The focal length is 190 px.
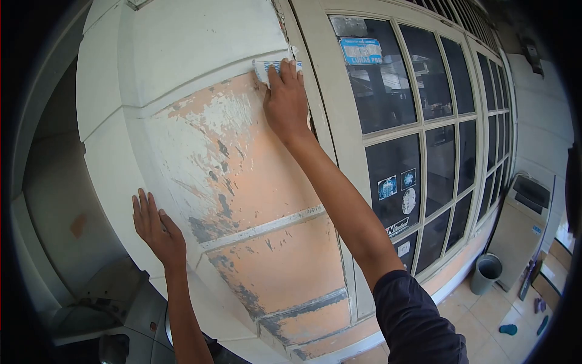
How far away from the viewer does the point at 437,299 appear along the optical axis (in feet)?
3.126

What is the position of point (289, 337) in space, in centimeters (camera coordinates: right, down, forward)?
(-2.6, 61.6, 60.1)

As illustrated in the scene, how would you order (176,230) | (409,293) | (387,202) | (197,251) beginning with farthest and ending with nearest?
(387,202) → (197,251) → (176,230) → (409,293)

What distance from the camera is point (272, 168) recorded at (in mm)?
358

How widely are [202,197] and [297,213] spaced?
21.0 cm

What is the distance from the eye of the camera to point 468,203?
67.8 centimetres

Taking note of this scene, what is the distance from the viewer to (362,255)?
26.1 centimetres

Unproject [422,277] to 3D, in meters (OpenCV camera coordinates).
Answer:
(0.669, 0.464, 0.740)

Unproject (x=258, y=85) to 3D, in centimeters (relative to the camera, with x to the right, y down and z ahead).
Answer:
(-7.0, -19.2, 30.0)

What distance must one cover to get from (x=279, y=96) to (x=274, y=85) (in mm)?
22

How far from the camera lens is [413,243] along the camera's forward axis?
0.596 metres

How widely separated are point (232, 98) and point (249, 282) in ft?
1.445

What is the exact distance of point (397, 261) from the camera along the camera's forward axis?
23.1 centimetres

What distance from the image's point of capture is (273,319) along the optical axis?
1.738 feet

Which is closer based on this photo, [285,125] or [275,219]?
[285,125]

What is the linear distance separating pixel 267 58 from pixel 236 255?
42.5 cm

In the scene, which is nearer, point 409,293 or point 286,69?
point 409,293

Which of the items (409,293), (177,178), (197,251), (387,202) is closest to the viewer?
(409,293)

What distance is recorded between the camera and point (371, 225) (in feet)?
0.841

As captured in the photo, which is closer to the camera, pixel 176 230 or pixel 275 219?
pixel 176 230

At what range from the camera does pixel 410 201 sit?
0.512m

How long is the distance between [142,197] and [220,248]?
0.217 meters

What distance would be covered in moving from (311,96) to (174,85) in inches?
10.87
